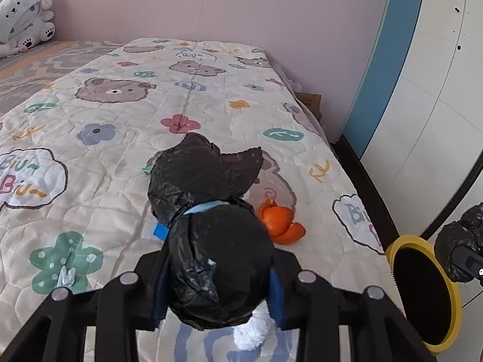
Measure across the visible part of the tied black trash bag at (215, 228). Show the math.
True size: about 4.1 cm
Edges: (168, 235), (262, 223)
Size in the image = sqrt((262 - 168)^2 + (235 - 223)^2) = 95 px
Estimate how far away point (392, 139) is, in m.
1.046
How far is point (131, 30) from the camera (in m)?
1.375
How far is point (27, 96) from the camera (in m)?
0.555
